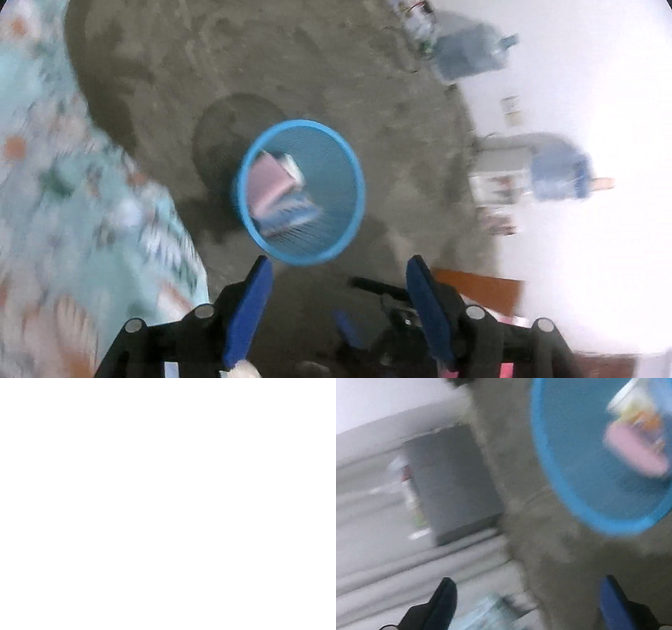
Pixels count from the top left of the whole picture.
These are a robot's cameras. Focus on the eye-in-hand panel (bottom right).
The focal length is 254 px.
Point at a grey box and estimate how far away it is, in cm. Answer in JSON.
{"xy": [452, 480], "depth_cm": 121.1}
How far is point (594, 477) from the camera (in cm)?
33.8
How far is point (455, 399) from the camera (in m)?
1.209
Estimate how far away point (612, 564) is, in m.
0.619
